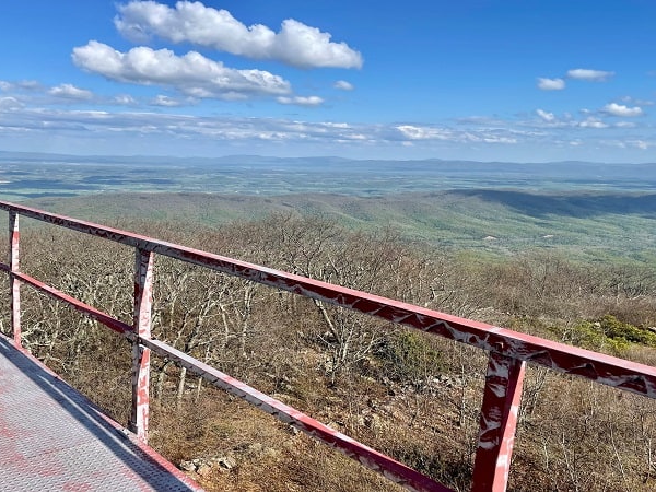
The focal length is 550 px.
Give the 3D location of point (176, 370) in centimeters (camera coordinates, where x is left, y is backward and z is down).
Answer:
(517, -1859, 424)

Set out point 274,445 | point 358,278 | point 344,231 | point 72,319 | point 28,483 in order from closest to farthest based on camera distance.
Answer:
point 28,483 → point 274,445 → point 72,319 → point 358,278 → point 344,231

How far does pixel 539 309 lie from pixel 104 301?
24.1 metres

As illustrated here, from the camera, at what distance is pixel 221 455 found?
32.3 feet

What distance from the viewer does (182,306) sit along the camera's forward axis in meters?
20.0

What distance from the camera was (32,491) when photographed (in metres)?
2.18

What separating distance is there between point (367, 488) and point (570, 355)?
8.87 metres

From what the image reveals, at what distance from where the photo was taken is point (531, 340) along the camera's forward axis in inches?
55.8

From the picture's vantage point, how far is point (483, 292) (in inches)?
1241

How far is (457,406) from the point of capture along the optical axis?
15.4 metres

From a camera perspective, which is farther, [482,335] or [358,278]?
[358,278]

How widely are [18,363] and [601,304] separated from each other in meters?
38.5

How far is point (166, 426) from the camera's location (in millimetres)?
11631

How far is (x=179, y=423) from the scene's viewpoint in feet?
40.2

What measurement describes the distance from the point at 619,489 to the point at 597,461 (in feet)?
3.81

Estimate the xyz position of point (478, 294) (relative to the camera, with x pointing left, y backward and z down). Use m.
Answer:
(-7.46, -28.21, 2.43)

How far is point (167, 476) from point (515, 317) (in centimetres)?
2874

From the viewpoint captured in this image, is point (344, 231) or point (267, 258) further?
point (344, 231)

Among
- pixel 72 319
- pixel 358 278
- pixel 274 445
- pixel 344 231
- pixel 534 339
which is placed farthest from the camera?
pixel 344 231

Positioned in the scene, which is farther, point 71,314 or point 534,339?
point 71,314

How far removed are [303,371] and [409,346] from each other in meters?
3.70

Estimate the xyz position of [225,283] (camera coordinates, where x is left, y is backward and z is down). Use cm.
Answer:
(354, -1892, 131)

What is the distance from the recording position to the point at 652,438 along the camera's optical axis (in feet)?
43.3
